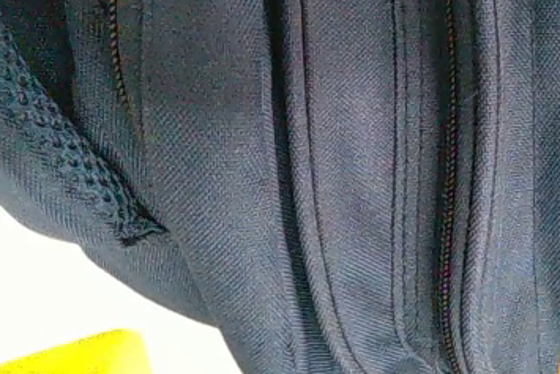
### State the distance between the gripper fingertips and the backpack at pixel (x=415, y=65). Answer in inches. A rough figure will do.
It's 3 inches.

